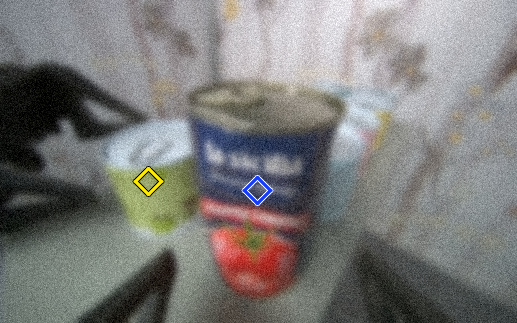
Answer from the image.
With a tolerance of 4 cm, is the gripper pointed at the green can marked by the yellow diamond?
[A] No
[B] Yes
[A] No
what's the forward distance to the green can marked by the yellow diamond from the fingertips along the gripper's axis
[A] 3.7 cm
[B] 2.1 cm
[A] 3.7 cm
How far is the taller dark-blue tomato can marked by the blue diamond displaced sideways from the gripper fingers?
Left: 0.2 cm.
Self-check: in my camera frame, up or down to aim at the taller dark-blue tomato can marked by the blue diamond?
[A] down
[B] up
[B] up
